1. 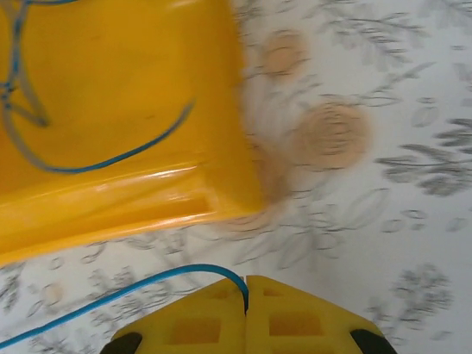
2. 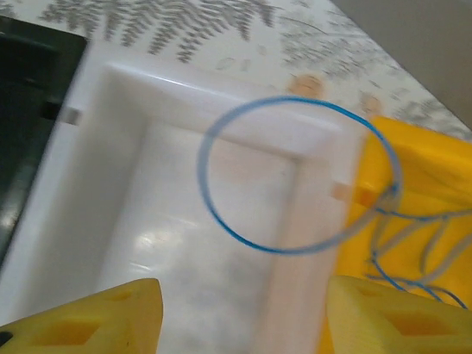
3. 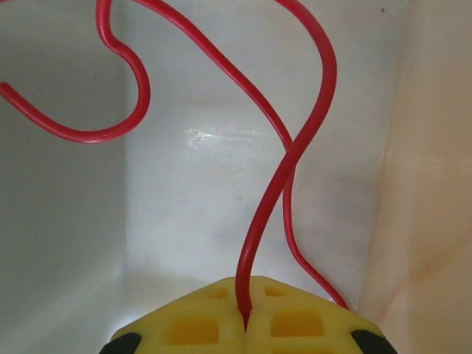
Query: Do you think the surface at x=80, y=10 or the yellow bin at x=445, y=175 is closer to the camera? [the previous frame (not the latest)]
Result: The yellow bin at x=445, y=175
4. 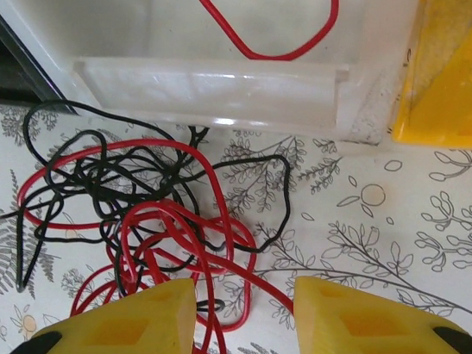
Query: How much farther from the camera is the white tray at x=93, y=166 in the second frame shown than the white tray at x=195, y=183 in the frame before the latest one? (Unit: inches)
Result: 0.9 in
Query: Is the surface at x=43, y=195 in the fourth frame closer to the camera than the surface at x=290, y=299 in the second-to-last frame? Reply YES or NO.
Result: NO
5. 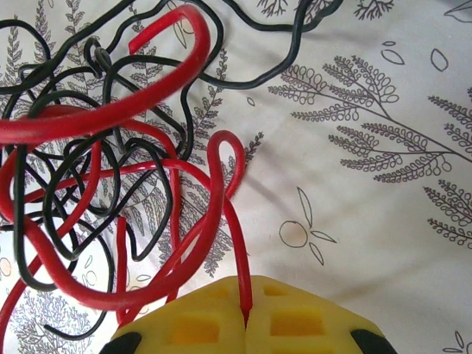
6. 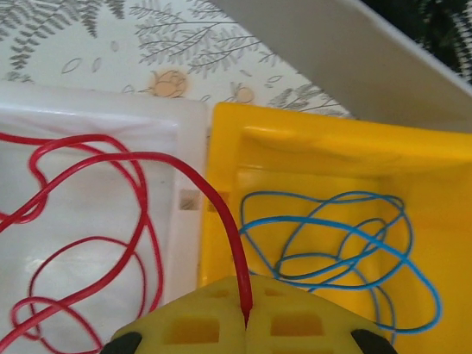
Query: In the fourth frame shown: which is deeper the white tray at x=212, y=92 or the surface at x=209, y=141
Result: The surface at x=209, y=141
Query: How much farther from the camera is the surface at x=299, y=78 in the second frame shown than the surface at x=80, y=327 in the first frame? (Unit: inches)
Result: 2.9 in
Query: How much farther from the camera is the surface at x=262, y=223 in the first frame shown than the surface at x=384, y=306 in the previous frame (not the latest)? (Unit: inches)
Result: 1.7 in
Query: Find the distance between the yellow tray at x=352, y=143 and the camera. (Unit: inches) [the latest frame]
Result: Approx. 4.8 in
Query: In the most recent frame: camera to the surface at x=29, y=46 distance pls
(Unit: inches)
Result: Approx. 7.4 in
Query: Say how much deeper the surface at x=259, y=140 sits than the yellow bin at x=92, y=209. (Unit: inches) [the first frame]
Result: Approx. 1.2 in
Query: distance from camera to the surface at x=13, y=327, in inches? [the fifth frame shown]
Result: Approx. 6.4 in
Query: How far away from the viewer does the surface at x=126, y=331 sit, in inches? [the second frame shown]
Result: Approx. 2.7 in
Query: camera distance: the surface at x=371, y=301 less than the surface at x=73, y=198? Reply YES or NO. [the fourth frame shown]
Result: YES
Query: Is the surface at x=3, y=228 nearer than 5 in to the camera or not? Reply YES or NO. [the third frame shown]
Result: YES
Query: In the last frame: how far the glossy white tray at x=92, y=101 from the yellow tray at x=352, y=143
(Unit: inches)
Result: Approx. 3.6 in
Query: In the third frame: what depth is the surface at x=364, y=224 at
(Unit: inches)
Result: Approx. 4.7 in
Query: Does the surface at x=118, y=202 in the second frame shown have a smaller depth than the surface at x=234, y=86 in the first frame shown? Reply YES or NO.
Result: NO
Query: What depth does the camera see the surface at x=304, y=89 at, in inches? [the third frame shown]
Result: Approx. 4.5 in
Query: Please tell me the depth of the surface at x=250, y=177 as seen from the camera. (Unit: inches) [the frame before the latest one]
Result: Approx. 4.0 in
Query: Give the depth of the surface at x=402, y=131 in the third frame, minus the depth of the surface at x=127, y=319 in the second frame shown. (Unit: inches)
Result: 1.5 in
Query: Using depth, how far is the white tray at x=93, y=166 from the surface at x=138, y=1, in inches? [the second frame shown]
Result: Approx. 5.3 in
